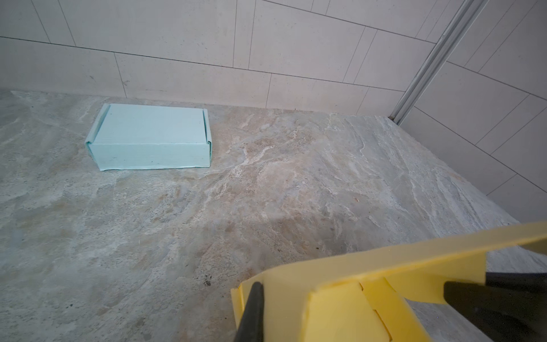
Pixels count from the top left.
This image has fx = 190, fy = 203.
* **farther from lens, the spot at (87, 140) or the spot at (220, 308):** the spot at (87, 140)
* **farther from lens, the spot at (485, 178) or the spot at (77, 29):** the spot at (485, 178)
* **farther from lens, the spot at (165, 146) or the spot at (181, 35):** the spot at (181, 35)
* **depth of the spot at (183, 103):** 0.44 metres
* **3D dist the spot at (77, 29) to the spot at (181, 35):** 0.18 metres
* **dist the spot at (87, 140) to the spot at (183, 103):** 0.23 metres
